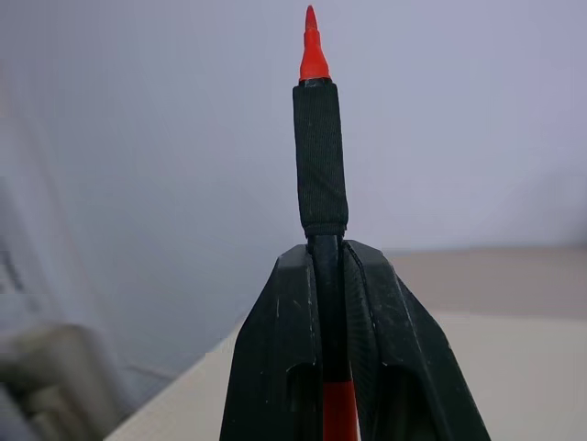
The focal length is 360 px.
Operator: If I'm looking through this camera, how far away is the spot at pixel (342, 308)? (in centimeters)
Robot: 8.6 cm
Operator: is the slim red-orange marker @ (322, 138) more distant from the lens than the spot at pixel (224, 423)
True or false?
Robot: True
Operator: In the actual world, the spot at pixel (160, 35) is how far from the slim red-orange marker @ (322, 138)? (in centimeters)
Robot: 79.7 cm
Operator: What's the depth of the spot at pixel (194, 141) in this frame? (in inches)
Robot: 30.9 in
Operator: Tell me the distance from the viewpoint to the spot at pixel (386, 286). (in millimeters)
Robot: 73 mm
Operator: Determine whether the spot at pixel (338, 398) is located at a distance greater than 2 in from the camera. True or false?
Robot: True
